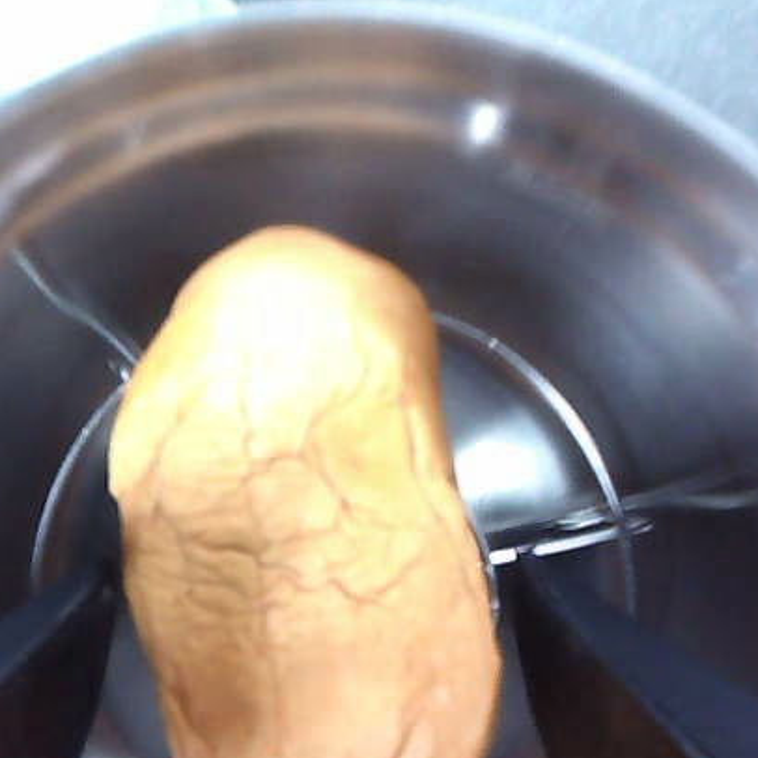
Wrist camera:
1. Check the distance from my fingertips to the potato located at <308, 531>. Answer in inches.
About 0.9 in from the potato located at <308, 531>.
